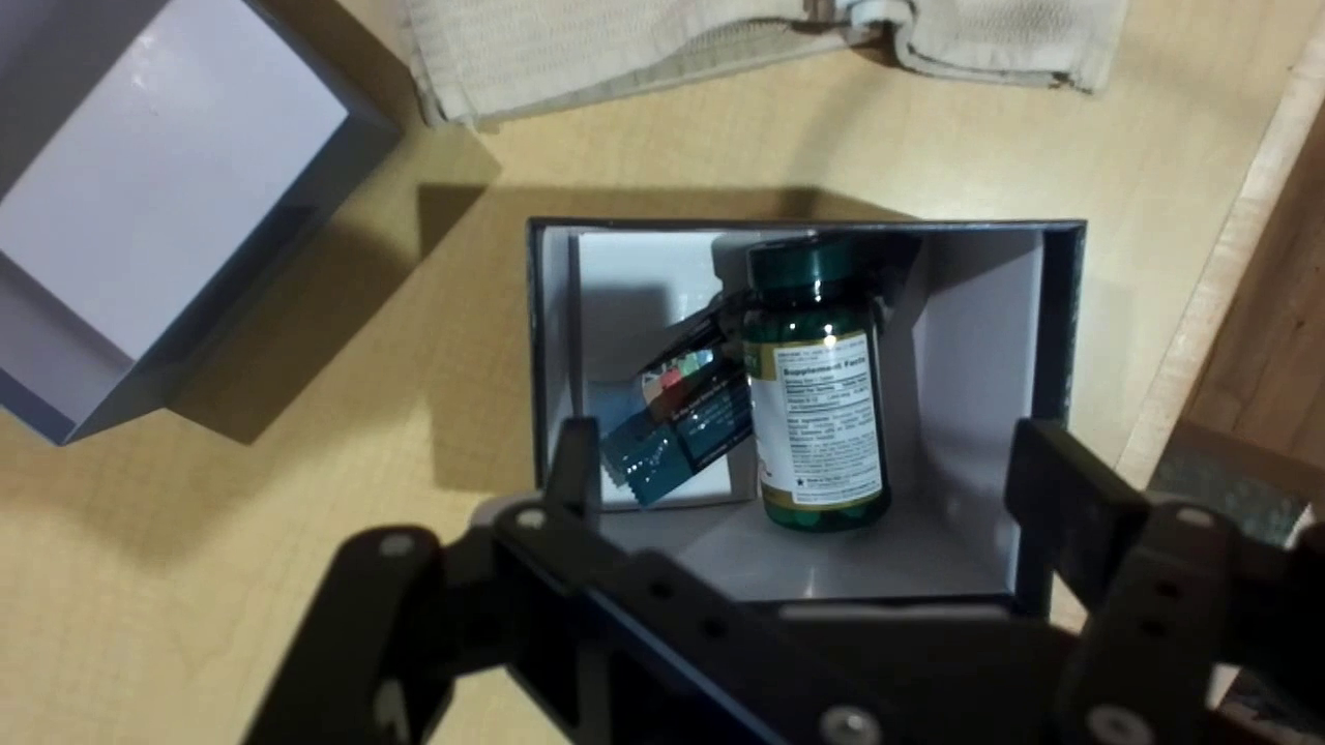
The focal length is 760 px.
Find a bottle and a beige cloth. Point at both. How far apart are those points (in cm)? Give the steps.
Bottle: at (807, 332), depth ~ 27.8 cm
Beige cloth: at (512, 58), depth ~ 29.0 cm
Offset in the image plane ~ 15.2 cm
Depth offset = 29.0 - 27.8 = 1.2 cm
Total distance = sqrt(offset in the image plane**2 + depth offset**2) = sqrt(15.2**2 + 1.2**2) = 15.2 cm
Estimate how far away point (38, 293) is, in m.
0.303
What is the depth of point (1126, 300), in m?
0.332
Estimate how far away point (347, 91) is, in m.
0.267
